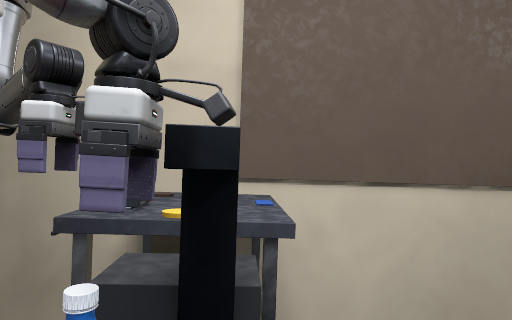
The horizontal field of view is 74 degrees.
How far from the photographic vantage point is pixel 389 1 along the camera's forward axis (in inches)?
64.96

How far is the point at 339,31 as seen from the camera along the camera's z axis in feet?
5.37

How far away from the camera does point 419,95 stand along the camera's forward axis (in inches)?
65.25

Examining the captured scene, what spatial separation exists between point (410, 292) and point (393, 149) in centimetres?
71.4

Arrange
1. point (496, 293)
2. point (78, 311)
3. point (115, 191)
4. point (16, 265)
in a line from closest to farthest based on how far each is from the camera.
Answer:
point (115, 191)
point (78, 311)
point (16, 265)
point (496, 293)

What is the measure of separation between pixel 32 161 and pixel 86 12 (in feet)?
1.06

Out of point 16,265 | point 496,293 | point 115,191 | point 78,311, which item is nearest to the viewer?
point 115,191

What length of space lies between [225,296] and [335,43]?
4.540 feet

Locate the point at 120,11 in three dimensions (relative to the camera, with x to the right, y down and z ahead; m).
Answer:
(-0.126, -0.138, 0.314)

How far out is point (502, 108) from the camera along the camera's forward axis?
5.509ft

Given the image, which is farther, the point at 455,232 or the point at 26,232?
the point at 455,232

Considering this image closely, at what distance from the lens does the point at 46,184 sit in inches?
62.37

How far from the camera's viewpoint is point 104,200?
0.30 meters

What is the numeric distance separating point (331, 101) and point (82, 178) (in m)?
1.47

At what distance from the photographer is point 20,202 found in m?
1.58

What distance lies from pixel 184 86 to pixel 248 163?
479 millimetres

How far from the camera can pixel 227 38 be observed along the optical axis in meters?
1.63

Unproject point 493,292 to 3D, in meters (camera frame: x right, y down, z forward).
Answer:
(1.192, 0.665, 1.697)

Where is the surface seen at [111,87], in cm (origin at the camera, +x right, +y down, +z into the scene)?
(-13.4, -6.7, 31.4)

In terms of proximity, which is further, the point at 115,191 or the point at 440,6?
the point at 440,6

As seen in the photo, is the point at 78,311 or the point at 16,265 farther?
the point at 16,265

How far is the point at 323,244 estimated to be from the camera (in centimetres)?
165.2

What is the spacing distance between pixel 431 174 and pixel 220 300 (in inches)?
55.82
